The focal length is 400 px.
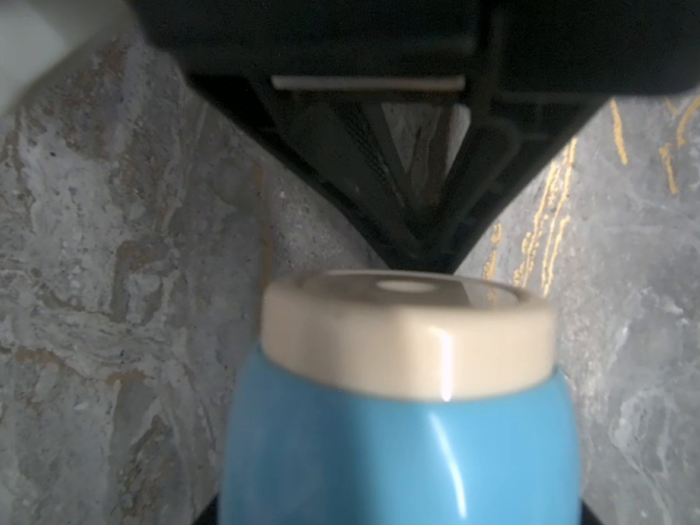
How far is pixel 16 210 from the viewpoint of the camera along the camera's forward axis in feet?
0.448

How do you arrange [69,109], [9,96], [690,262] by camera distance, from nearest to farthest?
[9,96], [690,262], [69,109]

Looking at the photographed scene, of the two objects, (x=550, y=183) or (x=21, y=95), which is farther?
(x=550, y=183)

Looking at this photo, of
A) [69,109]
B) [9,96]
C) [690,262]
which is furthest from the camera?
[69,109]

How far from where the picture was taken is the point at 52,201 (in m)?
0.135

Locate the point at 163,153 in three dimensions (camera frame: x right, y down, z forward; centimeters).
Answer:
(-5.5, -3.1, 12.8)

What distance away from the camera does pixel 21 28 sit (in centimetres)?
7.5

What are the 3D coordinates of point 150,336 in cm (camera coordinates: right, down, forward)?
(-6.1, 2.1, 13.3)

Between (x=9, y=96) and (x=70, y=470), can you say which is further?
(x=70, y=470)

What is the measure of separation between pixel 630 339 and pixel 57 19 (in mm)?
154

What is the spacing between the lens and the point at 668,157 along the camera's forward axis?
4.23 inches

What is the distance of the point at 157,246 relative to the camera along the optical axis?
131 millimetres

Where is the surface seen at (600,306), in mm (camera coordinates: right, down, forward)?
(77, 12, 113)

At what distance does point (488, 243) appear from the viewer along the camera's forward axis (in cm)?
11.7

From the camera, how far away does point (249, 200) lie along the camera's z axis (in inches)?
4.95

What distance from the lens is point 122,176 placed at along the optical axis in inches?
5.15

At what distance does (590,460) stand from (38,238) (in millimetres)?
184

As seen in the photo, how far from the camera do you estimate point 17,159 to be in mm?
135

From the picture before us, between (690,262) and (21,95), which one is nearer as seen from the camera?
(21,95)

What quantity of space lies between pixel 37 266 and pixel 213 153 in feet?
0.213

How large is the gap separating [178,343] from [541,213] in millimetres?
118

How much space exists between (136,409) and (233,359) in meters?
0.035

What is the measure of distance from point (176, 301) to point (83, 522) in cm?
7.5
